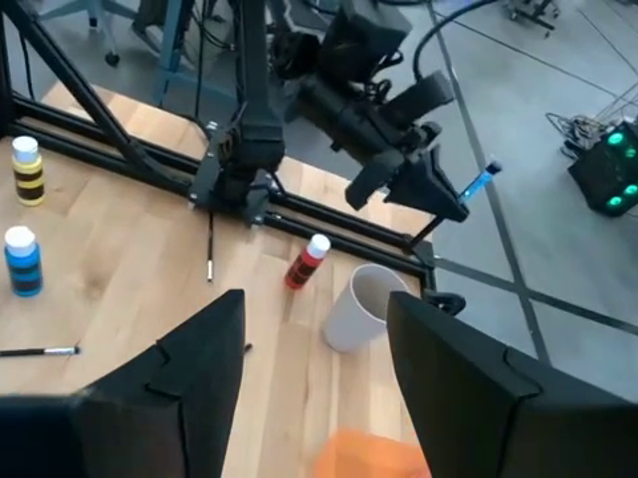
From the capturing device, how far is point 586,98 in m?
4.805

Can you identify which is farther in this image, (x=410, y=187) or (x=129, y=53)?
(x=129, y=53)

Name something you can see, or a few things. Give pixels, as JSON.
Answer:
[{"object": "cup", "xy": [363, 308]}]

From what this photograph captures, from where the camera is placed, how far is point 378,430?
0.574 metres

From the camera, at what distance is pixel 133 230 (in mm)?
601

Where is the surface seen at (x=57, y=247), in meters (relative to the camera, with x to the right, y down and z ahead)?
(-0.343, 0.011, 0.537)

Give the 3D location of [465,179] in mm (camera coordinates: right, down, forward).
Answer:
(915, -373, 2796)

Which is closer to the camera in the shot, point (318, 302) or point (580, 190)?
point (318, 302)

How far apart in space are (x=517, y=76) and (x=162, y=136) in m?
4.578

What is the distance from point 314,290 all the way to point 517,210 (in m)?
2.506

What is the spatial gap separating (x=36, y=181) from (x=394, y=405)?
1.860 ft

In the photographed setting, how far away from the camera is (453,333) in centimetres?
8.2

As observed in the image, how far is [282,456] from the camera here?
1.649 ft

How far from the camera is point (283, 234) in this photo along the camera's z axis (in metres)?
0.719

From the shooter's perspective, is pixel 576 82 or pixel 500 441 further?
pixel 576 82

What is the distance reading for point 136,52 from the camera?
223.9 cm

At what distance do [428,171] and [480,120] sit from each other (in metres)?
3.382

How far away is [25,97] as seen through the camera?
2.090 feet
